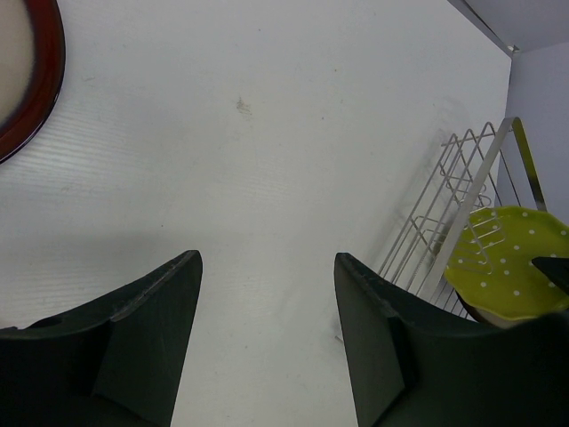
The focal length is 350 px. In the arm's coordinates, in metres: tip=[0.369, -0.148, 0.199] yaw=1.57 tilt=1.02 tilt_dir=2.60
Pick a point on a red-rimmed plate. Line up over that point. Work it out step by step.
Red-rimmed plate: at (24, 120)
Going straight down, the gripper lands at: (137, 227)
Error right in the picture ≈ -0.075 m
Error up in the picture ≈ 0.075 m
Picture right, in the arm's axes = (cos(yaw), sin(yaw)) = (cos(1.57), sin(1.57)) = (0.001, 1.000)
Picture up, in the arm's axes = (-sin(yaw), cos(yaw)) = (-1.000, 0.001)
Move = error right × picture right + error up × picture up = -0.075 × (0.001, 1.000) + 0.075 × (-1.000, 0.001) = (-0.075, -0.075) m
Target = tip + move = (0.369, -0.148) + (-0.075, -0.075) = (0.294, -0.223) m
Length of the move = √((-0.075)² + (-0.075)²) = 0.106 m
Already lined up (within 0.02 m)? 0.106 ≥ 0.02, so no
